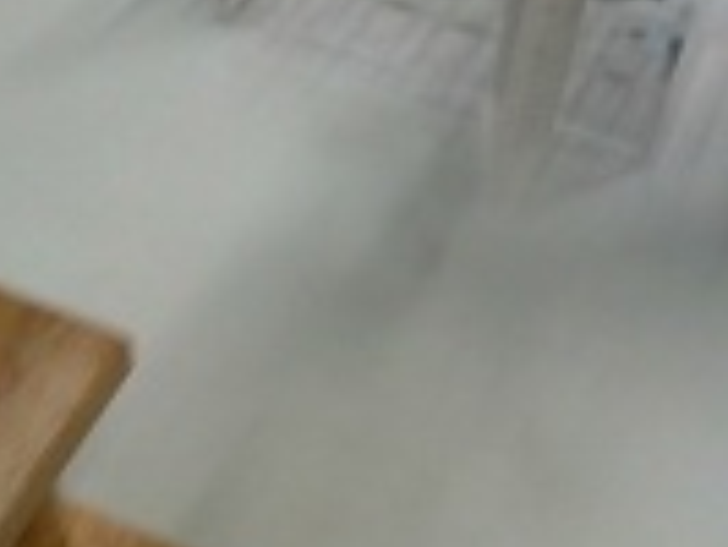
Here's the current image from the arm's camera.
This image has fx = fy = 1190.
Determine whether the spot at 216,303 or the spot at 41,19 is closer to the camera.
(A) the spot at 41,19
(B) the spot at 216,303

B

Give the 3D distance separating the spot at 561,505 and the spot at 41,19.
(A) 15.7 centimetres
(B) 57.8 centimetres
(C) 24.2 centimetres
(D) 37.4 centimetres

C

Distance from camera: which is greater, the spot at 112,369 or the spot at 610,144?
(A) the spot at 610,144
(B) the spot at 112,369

A

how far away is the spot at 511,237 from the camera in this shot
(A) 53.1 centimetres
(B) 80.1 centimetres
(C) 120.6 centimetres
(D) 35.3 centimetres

D

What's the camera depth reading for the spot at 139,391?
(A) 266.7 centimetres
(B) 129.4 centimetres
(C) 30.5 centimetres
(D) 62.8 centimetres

C

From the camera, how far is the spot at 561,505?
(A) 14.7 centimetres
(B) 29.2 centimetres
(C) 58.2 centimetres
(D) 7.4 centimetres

B

